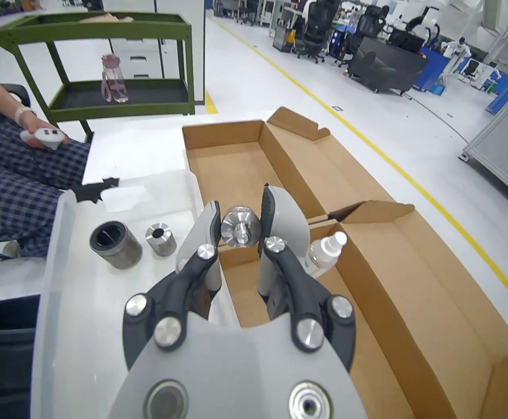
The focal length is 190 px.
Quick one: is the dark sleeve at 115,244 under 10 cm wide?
Yes.

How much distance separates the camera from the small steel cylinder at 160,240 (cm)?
Close to 29.4 cm.

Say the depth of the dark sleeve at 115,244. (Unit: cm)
It's 26.1 cm away.

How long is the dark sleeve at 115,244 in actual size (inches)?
Roughly 3.2 in.

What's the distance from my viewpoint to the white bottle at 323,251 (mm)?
Maybe 235 mm.

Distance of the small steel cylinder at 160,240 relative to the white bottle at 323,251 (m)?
It comes to 0.237 m.

